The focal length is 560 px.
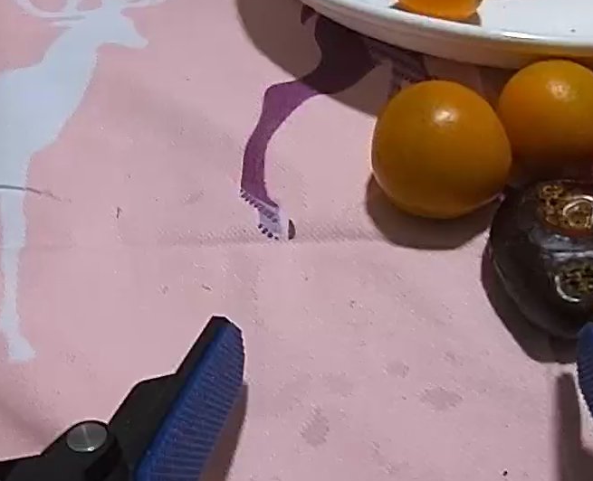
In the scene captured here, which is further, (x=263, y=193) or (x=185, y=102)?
(x=185, y=102)

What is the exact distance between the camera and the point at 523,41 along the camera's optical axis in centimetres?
14.7

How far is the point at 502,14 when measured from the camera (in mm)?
197

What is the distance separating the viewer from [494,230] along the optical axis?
0.445 ft

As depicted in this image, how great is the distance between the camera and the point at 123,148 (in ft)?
0.64

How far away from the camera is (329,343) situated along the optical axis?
0.14 m

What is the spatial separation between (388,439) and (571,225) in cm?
6.9

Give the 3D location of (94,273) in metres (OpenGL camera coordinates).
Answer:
(-0.062, -0.011, -0.164)

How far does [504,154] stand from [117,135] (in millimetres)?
136

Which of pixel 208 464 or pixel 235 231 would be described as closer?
pixel 208 464

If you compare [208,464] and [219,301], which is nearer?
[208,464]

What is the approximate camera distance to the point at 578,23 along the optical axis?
0.619ft

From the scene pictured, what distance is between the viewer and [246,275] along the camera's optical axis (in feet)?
0.52

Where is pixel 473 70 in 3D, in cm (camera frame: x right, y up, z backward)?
(6.2, 6.0, -18.4)

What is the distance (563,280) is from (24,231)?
16.8cm

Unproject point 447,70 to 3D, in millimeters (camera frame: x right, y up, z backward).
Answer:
(53, 61, -186)

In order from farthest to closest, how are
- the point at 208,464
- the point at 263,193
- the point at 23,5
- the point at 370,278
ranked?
the point at 23,5, the point at 263,193, the point at 370,278, the point at 208,464

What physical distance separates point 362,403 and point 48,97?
0.585 ft

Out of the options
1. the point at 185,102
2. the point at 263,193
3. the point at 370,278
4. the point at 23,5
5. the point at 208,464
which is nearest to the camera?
the point at 208,464

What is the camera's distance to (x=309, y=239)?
0.16 metres

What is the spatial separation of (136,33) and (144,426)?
20.0cm

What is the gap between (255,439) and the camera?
0.13 m

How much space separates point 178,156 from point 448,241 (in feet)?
0.31
